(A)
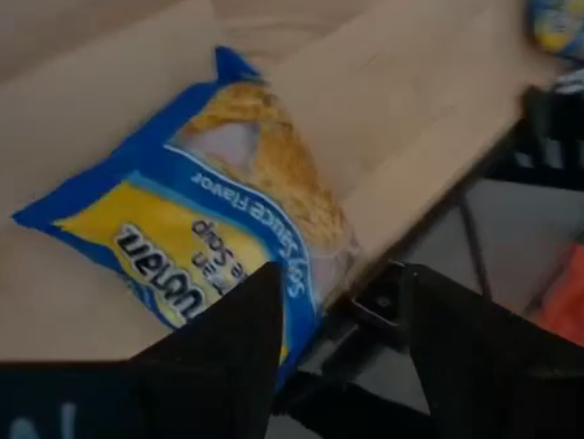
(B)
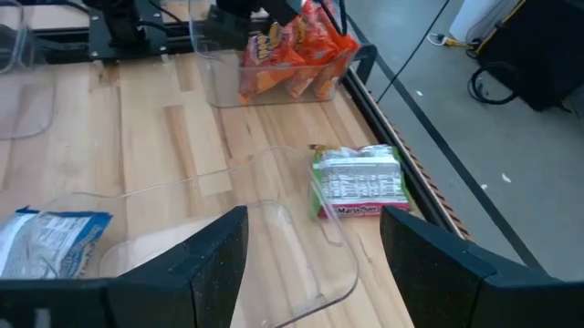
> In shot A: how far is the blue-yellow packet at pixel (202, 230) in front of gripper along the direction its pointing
approx. 6.6 centimetres
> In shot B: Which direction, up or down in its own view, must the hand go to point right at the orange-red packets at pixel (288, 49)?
up
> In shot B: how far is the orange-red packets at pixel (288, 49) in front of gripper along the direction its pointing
approx. 40.6 centimetres
